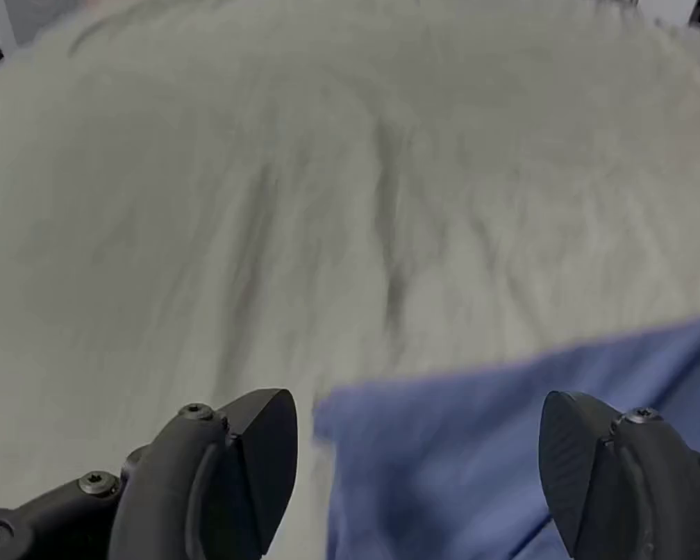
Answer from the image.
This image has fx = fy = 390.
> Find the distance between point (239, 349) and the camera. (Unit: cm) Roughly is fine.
22
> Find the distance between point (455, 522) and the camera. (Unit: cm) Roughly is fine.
16
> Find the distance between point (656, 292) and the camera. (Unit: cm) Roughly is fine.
22
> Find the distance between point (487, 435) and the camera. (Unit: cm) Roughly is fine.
18
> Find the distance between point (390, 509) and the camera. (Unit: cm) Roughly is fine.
17
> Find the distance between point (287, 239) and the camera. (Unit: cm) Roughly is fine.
26
